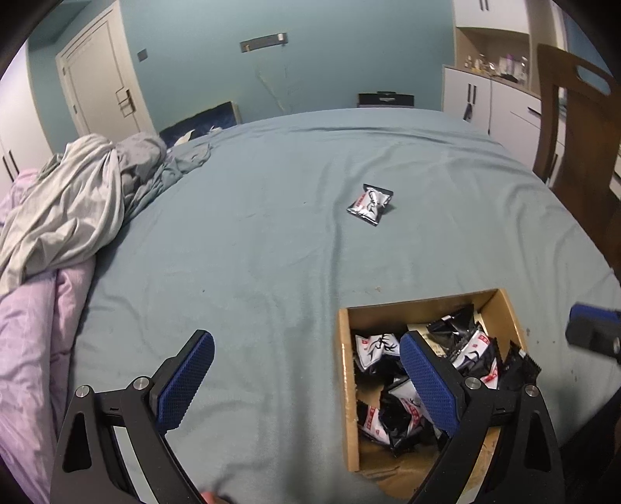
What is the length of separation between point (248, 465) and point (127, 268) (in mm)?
404

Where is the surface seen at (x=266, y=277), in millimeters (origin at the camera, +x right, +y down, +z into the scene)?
(-55, 17, 311)

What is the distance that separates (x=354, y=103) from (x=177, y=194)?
61.33 inches

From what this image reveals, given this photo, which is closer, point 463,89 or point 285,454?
point 285,454

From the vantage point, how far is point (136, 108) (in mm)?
1353

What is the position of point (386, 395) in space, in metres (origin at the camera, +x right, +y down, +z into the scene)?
(0.062, 0.103, 0.163)

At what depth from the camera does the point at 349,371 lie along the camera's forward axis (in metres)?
0.155

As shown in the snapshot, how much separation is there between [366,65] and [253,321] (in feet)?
6.073

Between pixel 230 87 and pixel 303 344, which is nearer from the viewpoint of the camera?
pixel 303 344

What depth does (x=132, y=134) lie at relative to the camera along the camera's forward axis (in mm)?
1521

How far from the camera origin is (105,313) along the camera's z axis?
302mm

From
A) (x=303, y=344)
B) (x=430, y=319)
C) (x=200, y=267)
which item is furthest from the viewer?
(x=200, y=267)

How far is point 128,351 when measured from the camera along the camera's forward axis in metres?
0.253

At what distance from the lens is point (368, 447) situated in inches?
6.60

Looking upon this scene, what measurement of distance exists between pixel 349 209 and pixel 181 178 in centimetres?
50.7

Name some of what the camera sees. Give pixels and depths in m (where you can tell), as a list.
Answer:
- wooden chair (575, 128)
- open cardboard box (346, 372): 0.154 m
- door (101, 81)

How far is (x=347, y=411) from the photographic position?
137 mm

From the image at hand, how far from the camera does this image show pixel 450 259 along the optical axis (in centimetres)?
29.3
